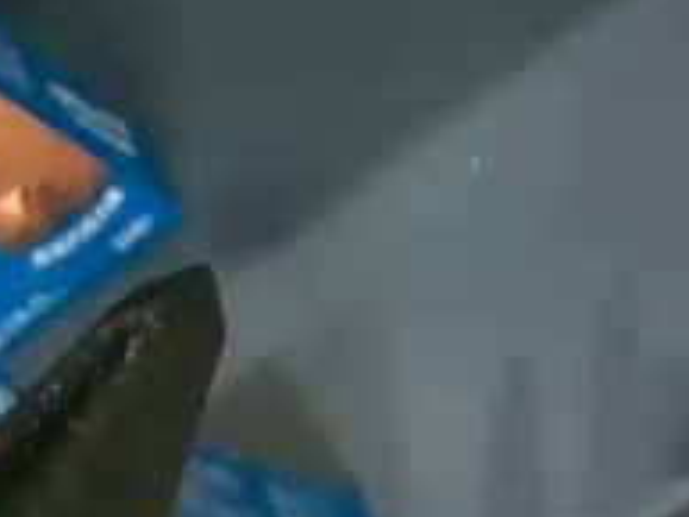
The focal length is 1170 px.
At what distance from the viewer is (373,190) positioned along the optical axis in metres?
0.32

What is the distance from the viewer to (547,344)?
0.27 m

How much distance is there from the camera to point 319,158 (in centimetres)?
33.2

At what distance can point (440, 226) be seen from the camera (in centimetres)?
30.2

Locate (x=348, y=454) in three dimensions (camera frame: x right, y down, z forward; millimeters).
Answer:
(2, 48, 288)

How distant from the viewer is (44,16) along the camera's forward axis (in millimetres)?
417

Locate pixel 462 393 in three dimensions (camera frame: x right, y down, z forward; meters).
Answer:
(0.029, 0.032, 0.279)

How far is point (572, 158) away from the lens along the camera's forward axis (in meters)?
0.29

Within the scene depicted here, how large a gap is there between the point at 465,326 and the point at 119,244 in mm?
103

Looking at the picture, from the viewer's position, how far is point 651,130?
281 millimetres

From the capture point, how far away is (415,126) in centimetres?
32.0

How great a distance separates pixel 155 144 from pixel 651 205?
0.16m

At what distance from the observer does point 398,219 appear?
31.0cm

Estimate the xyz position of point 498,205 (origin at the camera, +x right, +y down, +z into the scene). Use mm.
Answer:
(40, -14, 296)
